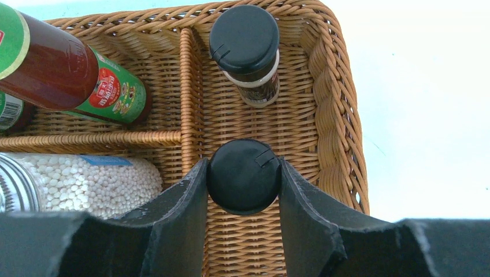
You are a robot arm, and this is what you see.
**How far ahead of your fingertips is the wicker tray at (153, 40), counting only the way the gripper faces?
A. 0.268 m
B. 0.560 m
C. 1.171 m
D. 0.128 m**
D

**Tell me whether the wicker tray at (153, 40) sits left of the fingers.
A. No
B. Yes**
B

